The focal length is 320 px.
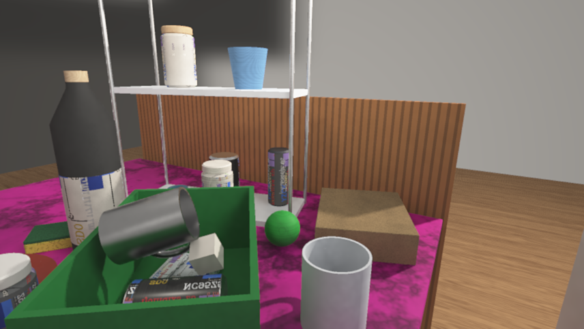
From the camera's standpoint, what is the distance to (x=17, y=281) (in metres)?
0.342

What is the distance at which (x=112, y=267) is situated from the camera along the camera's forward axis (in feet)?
1.393

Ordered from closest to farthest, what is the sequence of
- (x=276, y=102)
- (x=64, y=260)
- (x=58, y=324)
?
(x=58, y=324) < (x=64, y=260) < (x=276, y=102)

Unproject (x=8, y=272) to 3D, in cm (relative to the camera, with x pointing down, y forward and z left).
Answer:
(11.5, 33.7, 30.3)

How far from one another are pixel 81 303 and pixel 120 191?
8.63 inches

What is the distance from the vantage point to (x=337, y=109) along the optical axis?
80.9cm

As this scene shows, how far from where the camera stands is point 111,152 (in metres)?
0.503

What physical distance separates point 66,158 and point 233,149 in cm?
55.8

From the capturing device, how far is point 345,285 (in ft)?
1.154

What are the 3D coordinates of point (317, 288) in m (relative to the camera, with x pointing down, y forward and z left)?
(0.142, 0.363, -0.029)

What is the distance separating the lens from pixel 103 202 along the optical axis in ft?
1.654

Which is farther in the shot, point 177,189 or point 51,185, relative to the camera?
point 51,185

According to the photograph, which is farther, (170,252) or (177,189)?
(170,252)

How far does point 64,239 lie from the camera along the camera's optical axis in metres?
0.571

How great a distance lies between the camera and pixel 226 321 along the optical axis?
0.276 metres

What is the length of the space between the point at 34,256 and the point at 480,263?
2334 mm

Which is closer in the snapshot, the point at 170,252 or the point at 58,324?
the point at 58,324

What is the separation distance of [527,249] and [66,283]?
276.4cm

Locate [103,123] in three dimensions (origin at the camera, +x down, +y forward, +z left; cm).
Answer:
(-6.4, 48.6, 29.0)

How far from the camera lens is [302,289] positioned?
1.292 feet

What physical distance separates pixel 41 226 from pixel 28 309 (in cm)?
42.4

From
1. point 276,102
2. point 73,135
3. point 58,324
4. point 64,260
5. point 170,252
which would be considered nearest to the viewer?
point 58,324

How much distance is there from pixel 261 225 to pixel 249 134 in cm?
37.2
